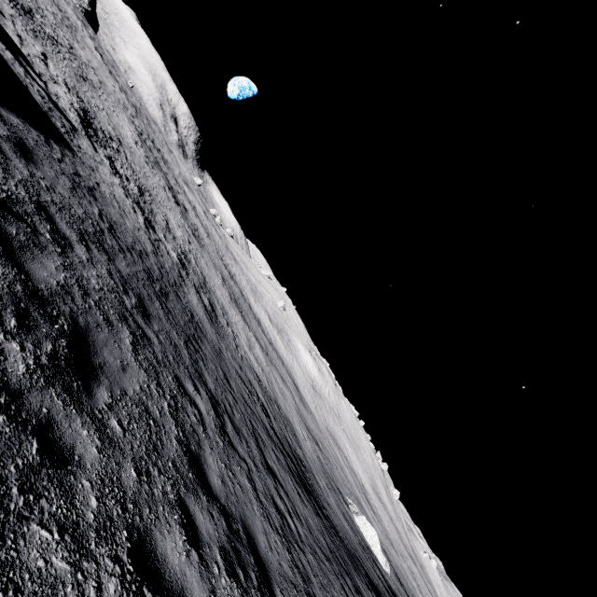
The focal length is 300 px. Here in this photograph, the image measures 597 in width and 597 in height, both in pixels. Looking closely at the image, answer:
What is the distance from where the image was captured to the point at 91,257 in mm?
6246

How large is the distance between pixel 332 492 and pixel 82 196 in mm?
26526

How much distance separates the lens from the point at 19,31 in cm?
1587

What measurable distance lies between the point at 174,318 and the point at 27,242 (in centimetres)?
636

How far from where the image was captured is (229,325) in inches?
1013

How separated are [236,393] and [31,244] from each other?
959cm

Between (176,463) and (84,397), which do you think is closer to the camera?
(84,397)

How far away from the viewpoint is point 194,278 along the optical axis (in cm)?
2261

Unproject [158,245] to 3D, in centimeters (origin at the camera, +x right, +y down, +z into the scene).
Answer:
(-802, -301, 1706)

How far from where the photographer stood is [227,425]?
7.96 m

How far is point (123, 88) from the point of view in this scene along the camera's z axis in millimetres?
64875

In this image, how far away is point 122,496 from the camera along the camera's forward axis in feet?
9.29

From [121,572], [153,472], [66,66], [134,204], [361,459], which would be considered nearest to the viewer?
[121,572]

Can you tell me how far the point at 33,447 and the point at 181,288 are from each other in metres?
14.4

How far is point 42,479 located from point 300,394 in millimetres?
52628

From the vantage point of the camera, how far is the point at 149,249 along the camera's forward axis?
1445cm

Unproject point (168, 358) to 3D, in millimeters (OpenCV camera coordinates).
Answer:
(-2977, 1376, 6828)

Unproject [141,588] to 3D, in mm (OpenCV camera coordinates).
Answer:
(-1263, 2327, 2398)

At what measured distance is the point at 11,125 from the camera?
6.80m

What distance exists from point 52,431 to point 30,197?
4749 mm

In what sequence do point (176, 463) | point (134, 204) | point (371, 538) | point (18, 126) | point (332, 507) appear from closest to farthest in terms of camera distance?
point (176, 463), point (18, 126), point (134, 204), point (332, 507), point (371, 538)

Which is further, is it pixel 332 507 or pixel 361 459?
pixel 361 459

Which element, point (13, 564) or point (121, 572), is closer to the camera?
point (13, 564)
